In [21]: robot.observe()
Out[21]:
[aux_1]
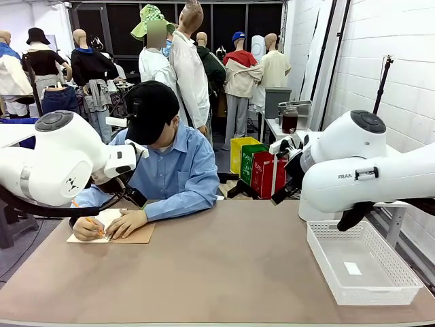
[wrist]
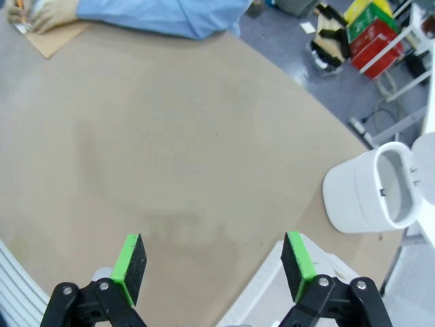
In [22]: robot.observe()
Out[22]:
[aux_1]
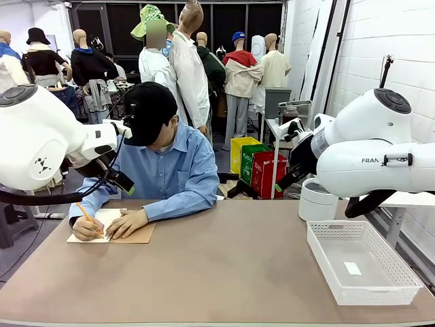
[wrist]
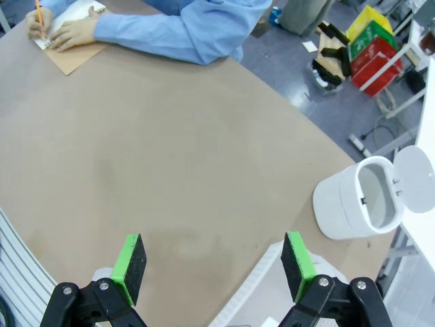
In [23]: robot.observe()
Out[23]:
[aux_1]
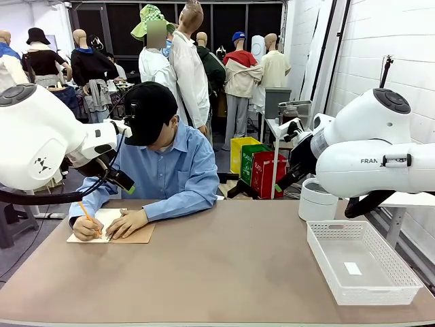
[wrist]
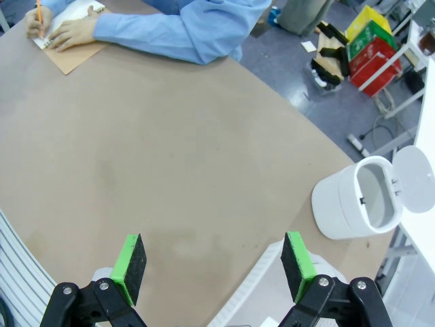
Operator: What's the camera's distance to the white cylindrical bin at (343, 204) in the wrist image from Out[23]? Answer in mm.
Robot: approximately 373 mm
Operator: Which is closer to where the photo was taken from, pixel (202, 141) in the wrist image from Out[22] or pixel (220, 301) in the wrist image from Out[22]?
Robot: pixel (220, 301) in the wrist image from Out[22]
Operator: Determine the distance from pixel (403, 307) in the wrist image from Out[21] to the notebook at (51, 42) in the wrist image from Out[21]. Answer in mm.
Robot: approximately 2025 mm
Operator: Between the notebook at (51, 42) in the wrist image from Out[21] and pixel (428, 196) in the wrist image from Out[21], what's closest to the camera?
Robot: pixel (428, 196) in the wrist image from Out[21]
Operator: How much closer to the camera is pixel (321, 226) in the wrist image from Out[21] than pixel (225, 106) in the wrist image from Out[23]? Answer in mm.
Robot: 93 mm
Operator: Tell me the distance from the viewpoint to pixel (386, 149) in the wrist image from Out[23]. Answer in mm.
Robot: approximately 1489 mm
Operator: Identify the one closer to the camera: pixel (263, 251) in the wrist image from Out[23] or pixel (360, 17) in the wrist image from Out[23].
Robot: pixel (263, 251) in the wrist image from Out[23]
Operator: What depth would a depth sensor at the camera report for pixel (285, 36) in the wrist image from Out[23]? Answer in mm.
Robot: approximately 1886 mm
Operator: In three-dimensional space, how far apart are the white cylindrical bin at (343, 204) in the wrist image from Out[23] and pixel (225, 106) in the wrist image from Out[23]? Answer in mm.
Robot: approximately 300 mm
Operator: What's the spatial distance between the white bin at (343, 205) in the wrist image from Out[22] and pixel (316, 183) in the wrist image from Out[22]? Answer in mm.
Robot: approximately 120 mm
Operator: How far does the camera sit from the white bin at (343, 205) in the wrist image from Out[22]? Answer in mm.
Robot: approximately 374 mm
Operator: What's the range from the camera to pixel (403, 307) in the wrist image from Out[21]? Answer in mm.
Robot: approximately 1065 mm
